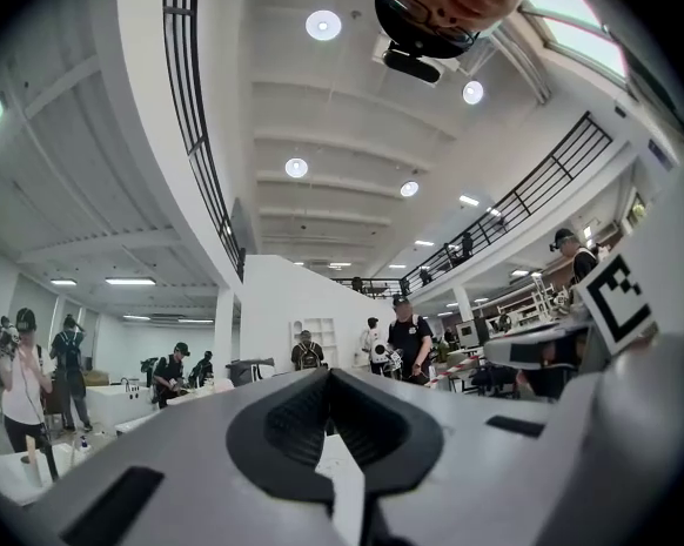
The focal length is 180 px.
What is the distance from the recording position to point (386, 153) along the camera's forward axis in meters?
5.09

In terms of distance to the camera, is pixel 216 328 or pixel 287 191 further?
pixel 287 191

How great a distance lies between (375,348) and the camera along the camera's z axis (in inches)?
124.49

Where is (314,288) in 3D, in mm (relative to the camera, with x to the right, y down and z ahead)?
(-731, 406, 4653)

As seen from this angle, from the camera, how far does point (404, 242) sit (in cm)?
831.1

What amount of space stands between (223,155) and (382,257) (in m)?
8.67

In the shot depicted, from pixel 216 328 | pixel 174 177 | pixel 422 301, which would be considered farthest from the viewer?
pixel 422 301

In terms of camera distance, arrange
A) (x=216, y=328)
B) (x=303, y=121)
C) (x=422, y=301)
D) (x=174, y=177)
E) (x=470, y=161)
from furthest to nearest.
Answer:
1. (x=422, y=301)
2. (x=470, y=161)
3. (x=303, y=121)
4. (x=216, y=328)
5. (x=174, y=177)

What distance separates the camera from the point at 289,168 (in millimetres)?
3949

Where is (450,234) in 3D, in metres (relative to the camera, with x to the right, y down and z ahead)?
(5.697, -2.051, 8.553)

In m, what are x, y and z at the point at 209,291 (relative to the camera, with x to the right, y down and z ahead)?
(-2.947, 0.405, 3.360)

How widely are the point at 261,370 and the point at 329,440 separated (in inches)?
89.02

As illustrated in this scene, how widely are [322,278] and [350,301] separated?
999 mm

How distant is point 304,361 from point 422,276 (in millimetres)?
6137

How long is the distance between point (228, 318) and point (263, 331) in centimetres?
105.7

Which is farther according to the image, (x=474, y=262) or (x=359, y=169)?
(x=359, y=169)

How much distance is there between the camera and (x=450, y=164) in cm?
528.3

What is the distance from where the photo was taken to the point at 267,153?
15.244 ft

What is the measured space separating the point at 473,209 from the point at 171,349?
1326.2cm

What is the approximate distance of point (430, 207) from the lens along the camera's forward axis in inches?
262.00

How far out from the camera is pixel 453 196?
5.71 meters

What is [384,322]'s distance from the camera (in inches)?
199.14

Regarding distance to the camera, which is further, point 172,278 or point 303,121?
point 303,121
